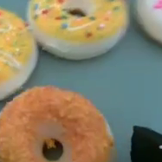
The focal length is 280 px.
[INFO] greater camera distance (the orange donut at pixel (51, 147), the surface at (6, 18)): surface at (6, 18)
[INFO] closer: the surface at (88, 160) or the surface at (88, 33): surface at (88, 160)
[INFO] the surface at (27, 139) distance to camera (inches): 4
